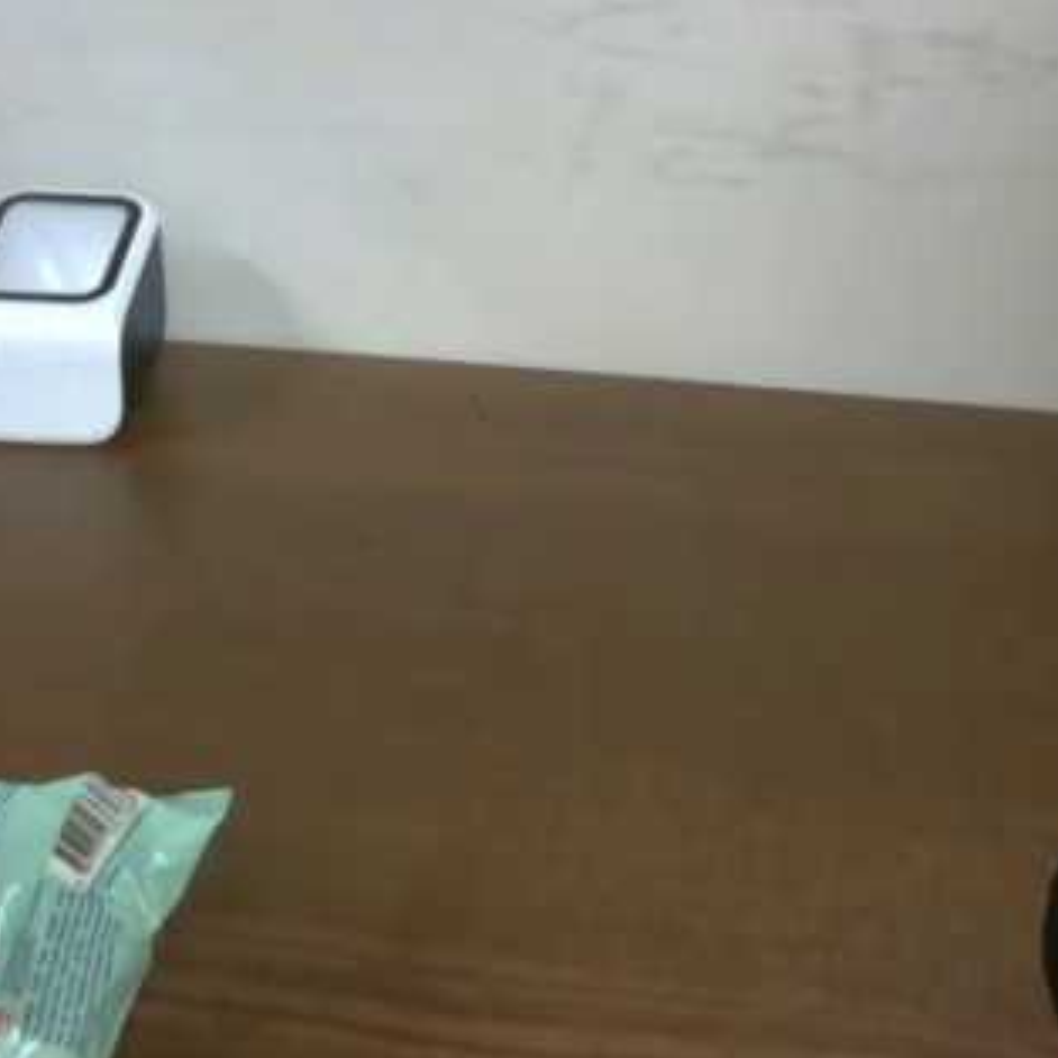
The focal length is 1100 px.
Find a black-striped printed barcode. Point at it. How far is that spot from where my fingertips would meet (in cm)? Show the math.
Where the fingertips would meet: at (506, 886), depth ≈ 9.5 cm
Black-striped printed barcode: at (102, 806), depth ≈ 26.8 cm
Forward = object depth - fingertip depth = 26.8 - 9.5 = 17.3 cm
Right of the fingertips ≈ -10.0 cm
Down from the fingertips ≈ 4.5 cm
Total distance = √(forward² + right² + down²) = √(17.3² + (-10.0)² + 4.5²) = 20.5 cm
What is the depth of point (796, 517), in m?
0.508
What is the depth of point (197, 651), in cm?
39.5
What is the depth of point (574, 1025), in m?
0.273
